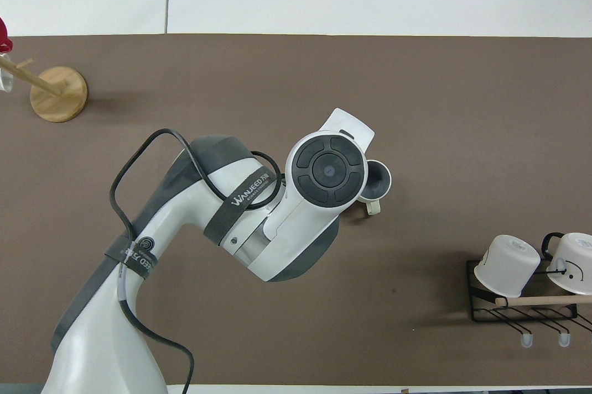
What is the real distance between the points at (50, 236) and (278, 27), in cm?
70.6
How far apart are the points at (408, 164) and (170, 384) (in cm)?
71.0
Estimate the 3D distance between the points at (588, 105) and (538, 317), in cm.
49.8
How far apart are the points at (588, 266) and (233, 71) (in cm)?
83.5
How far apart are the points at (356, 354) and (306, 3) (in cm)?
82.0
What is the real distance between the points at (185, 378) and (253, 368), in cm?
14.7
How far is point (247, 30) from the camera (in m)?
0.903
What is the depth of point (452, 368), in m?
0.814
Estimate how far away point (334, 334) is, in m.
0.820
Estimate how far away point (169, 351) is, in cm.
81.5
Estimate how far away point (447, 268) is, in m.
0.842
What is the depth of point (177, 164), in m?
0.374
